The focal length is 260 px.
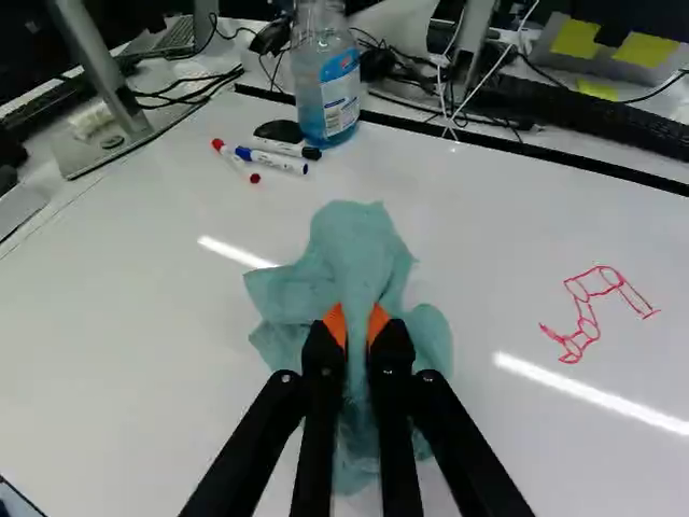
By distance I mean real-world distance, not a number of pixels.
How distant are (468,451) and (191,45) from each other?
110.3cm

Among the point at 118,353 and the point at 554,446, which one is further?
the point at 118,353

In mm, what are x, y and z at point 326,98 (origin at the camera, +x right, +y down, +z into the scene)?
(-39, -240, 361)

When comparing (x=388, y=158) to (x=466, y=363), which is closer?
(x=466, y=363)

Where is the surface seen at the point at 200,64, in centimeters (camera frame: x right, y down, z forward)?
(-39.1, -52.0, 64.1)

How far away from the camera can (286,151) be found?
1.318 feet

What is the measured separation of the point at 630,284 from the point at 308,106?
0.47 meters

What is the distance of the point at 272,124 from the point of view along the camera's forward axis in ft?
1.49

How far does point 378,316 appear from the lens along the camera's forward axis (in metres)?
0.15

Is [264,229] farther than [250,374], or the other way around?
[264,229]

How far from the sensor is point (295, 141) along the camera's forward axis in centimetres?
42.5

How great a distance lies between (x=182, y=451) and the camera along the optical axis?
0.644ft

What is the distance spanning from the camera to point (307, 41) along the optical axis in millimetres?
321

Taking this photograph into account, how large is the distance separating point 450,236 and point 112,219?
0.44 m

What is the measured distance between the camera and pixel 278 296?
196mm

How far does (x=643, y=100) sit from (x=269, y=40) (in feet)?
2.63

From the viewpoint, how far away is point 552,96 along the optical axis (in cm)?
45.3

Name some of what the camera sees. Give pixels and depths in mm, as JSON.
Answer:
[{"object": "bunched green towel", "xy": [361, 253], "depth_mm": 185}, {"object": "spray bottle", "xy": [326, 86], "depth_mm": 349}]
